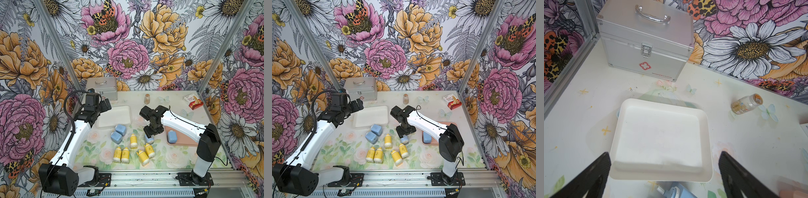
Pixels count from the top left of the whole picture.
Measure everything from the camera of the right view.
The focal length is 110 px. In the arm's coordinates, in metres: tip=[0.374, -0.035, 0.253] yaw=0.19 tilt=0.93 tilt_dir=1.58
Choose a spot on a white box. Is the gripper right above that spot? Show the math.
White box: pixel (661, 176)
Spot straight below the gripper: (646, 153)
Gap right in the picture: about 0.044 m
Gap up in the picture: about -0.052 m
Picture right, in the arm's axes = (cos(yaw), sin(yaw)) = (cos(0.19), sin(0.19)) = (0.982, 0.189)
Picture up, in the arm's axes = (-sin(yaw), cos(yaw)) = (-0.189, 0.982)
Move = gap right * picture right + gap up * picture up = 0.044 * (0.982, 0.189) + (-0.052) * (-0.189, 0.982) = (0.053, -0.043) m
Goal = tip + move = (0.374, -0.035) + (0.053, -0.043) = (0.427, -0.078) m
Length of the move = sqrt(0.053^2 + (-0.043)^2) = 0.068 m
Lined up (within 0.02 m)? 0.068 >= 0.02, so no
